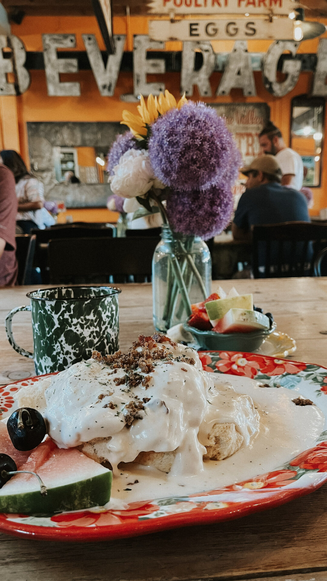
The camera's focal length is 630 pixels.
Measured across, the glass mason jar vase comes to 0.090 m.
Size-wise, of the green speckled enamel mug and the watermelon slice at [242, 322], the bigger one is the green speckled enamel mug.
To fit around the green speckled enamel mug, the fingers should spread 0.088 m.
